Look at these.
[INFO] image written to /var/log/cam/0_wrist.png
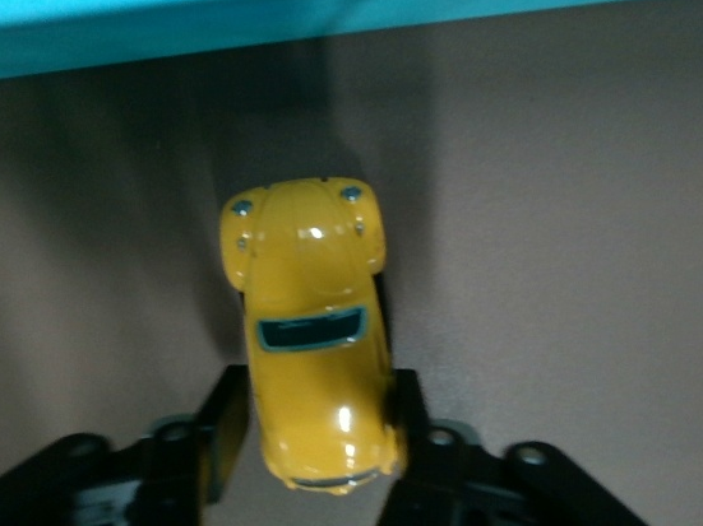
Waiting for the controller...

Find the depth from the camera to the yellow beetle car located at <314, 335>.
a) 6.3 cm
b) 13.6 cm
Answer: b) 13.6 cm
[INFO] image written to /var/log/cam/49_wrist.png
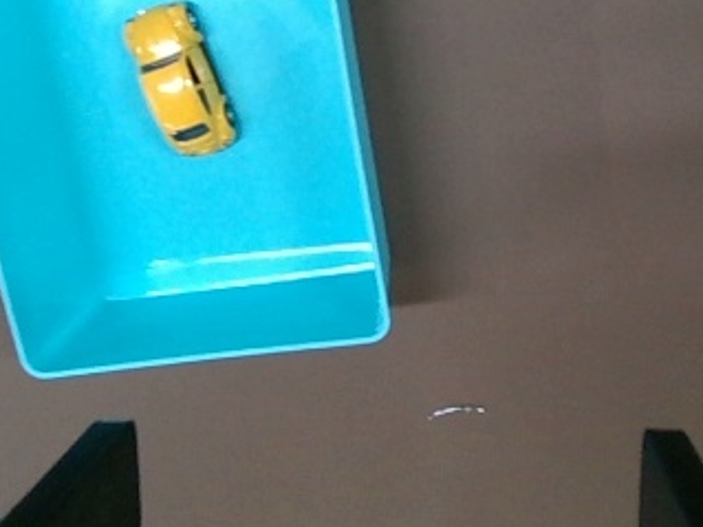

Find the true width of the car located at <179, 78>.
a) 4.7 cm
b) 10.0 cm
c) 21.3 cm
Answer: a) 4.7 cm
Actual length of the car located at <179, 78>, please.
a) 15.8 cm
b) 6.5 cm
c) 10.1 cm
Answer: c) 10.1 cm
